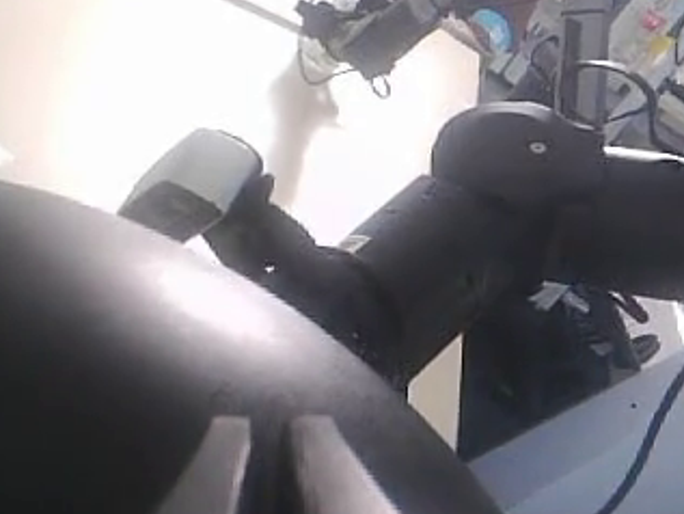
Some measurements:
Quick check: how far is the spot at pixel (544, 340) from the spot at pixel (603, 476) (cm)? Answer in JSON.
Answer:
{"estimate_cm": 19}
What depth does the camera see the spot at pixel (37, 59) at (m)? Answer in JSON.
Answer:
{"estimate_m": 1.01}
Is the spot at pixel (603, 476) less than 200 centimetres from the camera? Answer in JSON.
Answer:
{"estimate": true}
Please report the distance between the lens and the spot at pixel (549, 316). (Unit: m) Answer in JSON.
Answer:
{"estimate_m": 1.27}
